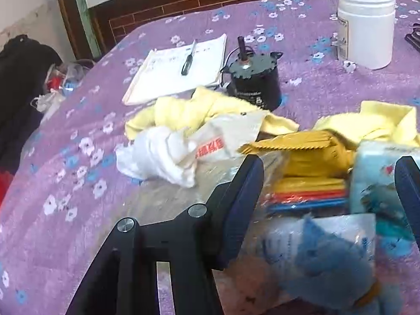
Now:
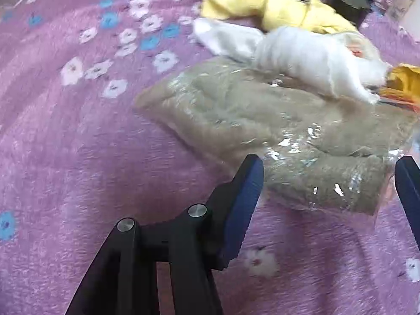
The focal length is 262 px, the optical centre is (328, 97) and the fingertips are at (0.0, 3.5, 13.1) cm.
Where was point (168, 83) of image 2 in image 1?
[101, 206]
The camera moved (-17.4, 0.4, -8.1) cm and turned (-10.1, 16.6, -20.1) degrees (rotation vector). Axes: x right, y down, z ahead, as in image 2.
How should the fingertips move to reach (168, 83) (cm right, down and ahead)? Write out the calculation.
In image 1: (101, 206)
Lens distortion: too large to triangulate
Depth by eye ≈ 16.8 cm
Right of the camera ≈ -11.8 cm
Down from the camera ≈ -1.0 cm
From the fingertips = (right, down, depth) − fingertips = (-11.8, -1.0, 16.8) − (0.0, 3.5, 13.1) = (-11.8, -4.5, 3.7) cm
Between the fingers? no
